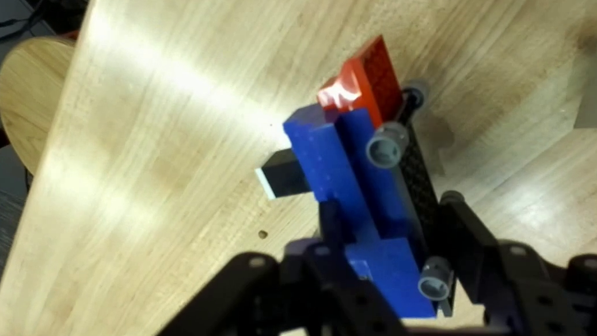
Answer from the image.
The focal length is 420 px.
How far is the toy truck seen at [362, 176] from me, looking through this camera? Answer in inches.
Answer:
The toy truck seen at [362, 176] is at a depth of 6.0 in.
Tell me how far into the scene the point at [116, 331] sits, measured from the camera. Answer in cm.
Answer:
The point at [116, 331] sits 40.8 cm from the camera.
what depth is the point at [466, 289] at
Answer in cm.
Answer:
The distance between the lens and the point at [466, 289] is 14.2 cm.
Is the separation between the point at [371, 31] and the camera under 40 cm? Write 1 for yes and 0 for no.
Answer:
1
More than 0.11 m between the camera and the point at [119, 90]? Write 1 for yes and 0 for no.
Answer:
1
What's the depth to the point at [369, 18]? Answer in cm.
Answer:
The estimated depth of the point at [369, 18] from the camera is 20.0 cm.
